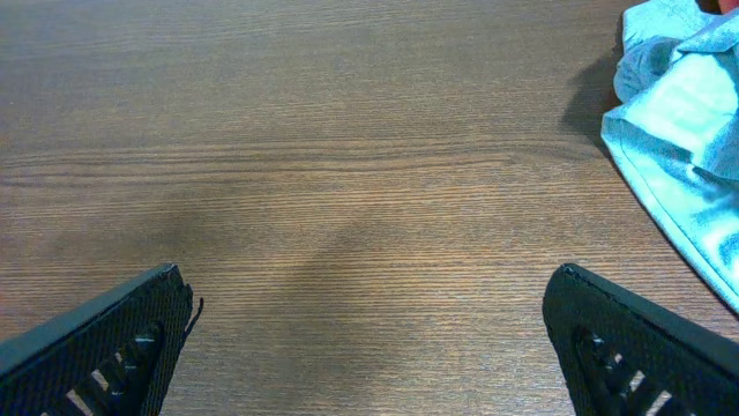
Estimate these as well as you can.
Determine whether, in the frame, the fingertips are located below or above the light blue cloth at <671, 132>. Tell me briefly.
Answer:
In the frame, the fingertips are below the light blue cloth at <671, 132>.
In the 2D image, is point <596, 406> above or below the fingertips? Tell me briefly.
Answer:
Point <596, 406> appears below the fingertips in the 2D image.
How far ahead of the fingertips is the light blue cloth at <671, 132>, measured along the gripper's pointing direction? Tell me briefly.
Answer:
Estimated 15.1 centimeters.
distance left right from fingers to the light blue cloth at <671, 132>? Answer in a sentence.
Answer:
I'd say 18.3 centimeters right.
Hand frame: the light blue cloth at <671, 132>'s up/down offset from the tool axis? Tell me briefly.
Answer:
Approximately 1.9 centimeters up.
